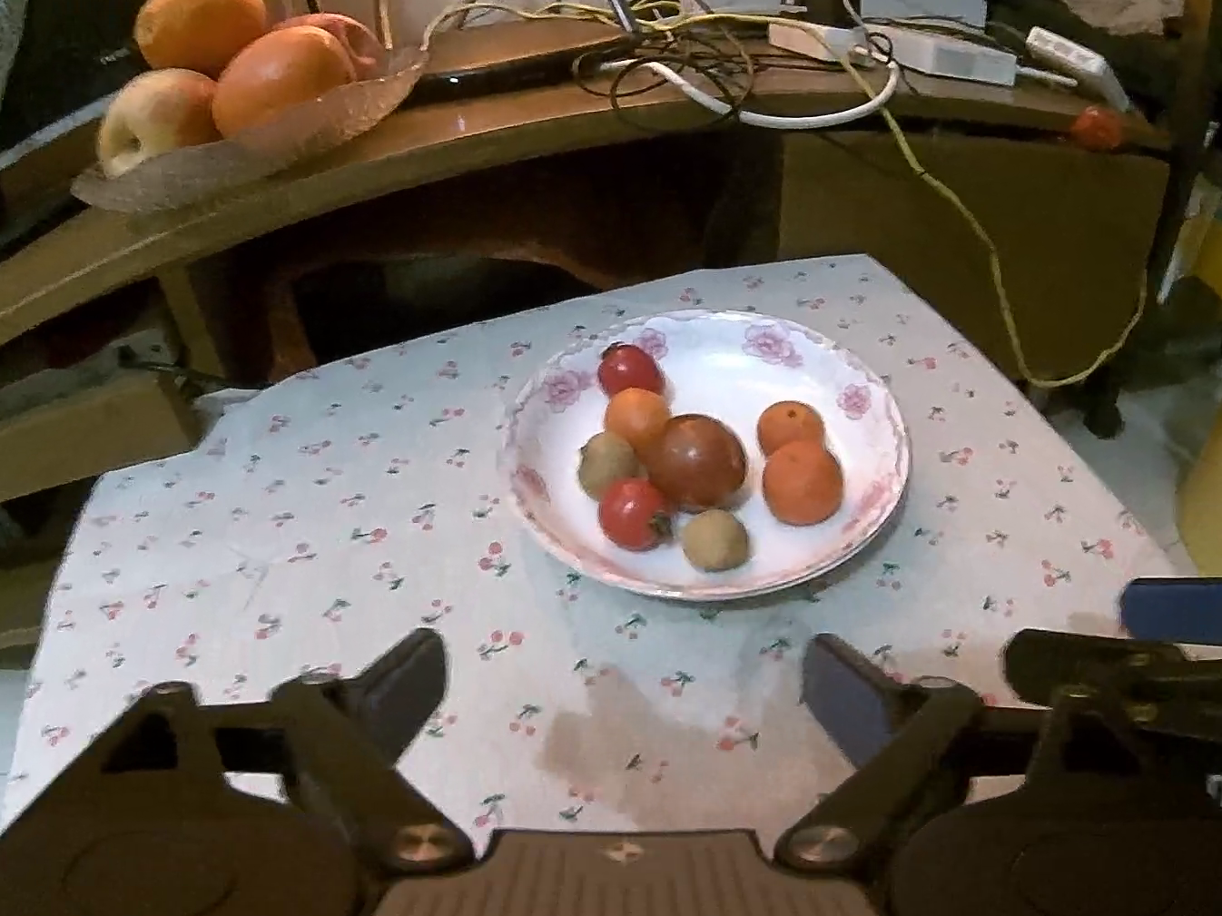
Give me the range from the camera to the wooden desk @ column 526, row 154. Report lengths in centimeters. 35 cm
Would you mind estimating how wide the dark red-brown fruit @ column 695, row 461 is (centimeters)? 4 cm
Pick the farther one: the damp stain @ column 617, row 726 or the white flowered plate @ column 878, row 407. the white flowered plate
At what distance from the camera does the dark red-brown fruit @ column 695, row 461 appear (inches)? 11 in
